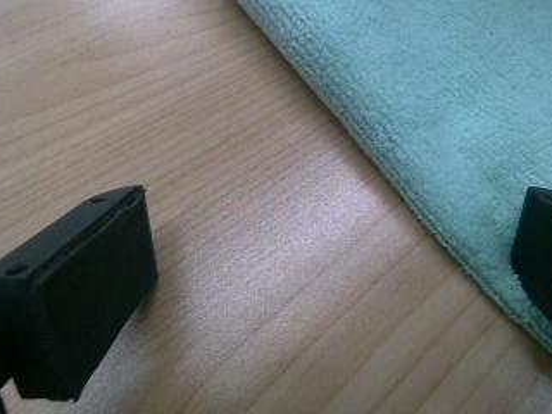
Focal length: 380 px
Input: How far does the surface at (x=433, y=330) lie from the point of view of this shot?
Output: 8.9 centimetres.
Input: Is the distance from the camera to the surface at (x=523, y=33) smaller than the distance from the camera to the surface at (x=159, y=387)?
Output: No.
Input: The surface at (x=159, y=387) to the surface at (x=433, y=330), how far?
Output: 6.7 centimetres.
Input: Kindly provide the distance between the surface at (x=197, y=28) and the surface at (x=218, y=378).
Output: 11.3 centimetres.
